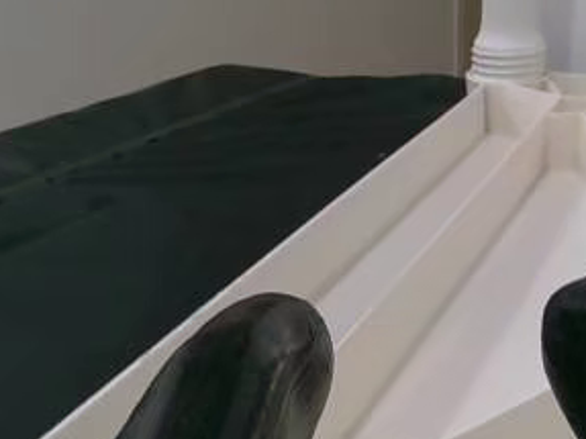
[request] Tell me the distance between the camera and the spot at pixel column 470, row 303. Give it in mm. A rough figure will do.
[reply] 296
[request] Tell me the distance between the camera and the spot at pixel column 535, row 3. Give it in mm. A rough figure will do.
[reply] 512
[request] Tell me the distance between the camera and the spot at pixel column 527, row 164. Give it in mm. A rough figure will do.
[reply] 405
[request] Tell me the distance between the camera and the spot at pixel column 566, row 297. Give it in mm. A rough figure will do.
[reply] 93
